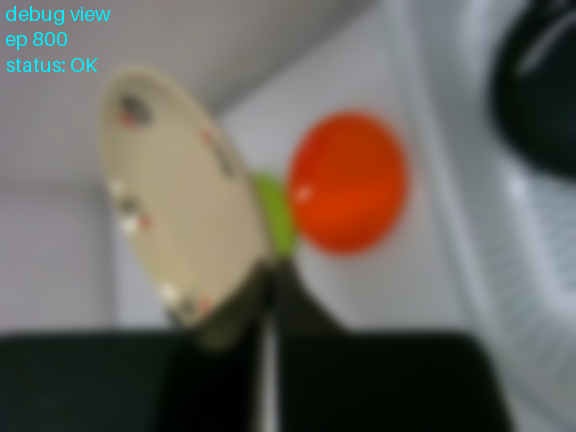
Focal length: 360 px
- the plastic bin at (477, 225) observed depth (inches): 9.2
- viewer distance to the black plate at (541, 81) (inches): 9.8
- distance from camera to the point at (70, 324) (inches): 32.1
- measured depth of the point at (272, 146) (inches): 18.7
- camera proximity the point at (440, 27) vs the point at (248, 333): point at (248, 333)
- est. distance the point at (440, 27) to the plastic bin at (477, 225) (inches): 6.4
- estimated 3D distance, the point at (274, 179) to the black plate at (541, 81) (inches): 11.8
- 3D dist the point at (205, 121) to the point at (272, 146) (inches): 13.5
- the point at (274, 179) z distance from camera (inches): 18.5
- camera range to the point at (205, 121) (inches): 5.4
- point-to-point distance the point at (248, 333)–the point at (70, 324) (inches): 36.2
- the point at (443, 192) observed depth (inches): 9.0
